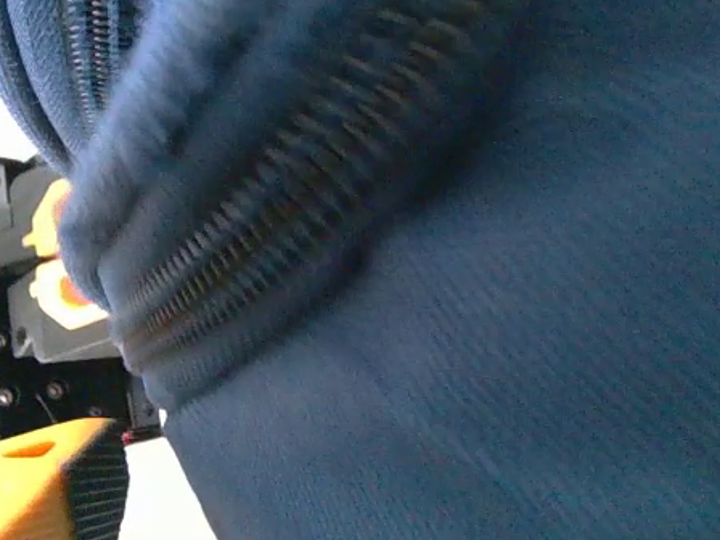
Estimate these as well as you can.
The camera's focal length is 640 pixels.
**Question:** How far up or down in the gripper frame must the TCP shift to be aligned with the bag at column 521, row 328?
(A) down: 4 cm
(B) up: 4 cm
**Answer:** (B) up: 4 cm

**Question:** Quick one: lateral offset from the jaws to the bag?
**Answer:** right: 2 cm

